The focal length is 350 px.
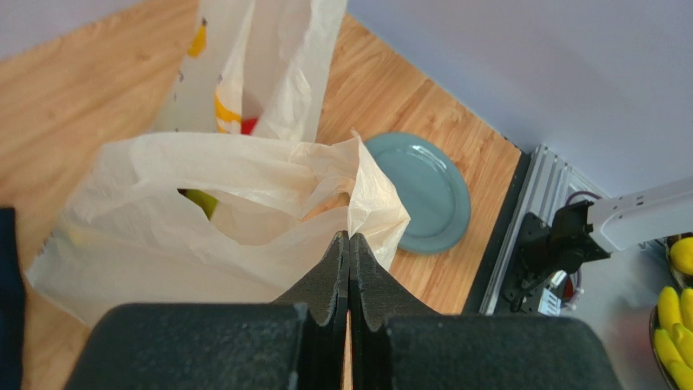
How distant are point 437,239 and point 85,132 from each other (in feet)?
1.673

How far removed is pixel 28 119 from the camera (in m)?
0.426

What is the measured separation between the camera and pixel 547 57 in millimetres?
668

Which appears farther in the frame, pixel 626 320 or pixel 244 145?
pixel 626 320

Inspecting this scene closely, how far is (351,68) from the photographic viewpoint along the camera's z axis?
673 mm

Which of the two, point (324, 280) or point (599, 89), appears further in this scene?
point (599, 89)

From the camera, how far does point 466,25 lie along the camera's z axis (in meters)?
0.692

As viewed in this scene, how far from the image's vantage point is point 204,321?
3.3cm

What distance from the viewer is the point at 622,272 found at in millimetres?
708

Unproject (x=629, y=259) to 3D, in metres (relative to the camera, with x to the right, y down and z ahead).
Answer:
(0.586, 0.129, 0.731)

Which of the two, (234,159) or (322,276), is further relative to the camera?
(234,159)

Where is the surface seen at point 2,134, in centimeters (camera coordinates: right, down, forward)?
(-41.0, -7.6, 40.9)

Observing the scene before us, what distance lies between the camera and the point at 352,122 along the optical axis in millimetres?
617

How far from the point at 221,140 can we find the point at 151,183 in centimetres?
5.1

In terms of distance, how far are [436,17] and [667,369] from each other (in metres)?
0.770

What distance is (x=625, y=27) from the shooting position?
586 mm

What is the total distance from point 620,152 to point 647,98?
12.6cm
